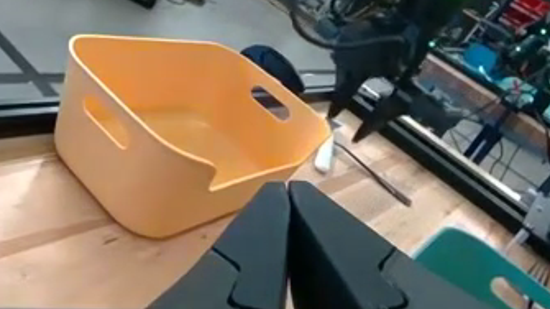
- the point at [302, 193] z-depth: 10.0 cm
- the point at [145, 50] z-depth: 41.4 cm
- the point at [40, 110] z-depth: 37.1 cm
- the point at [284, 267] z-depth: 7.1 cm
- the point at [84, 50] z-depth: 36.0 cm
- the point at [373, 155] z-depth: 70.3 cm
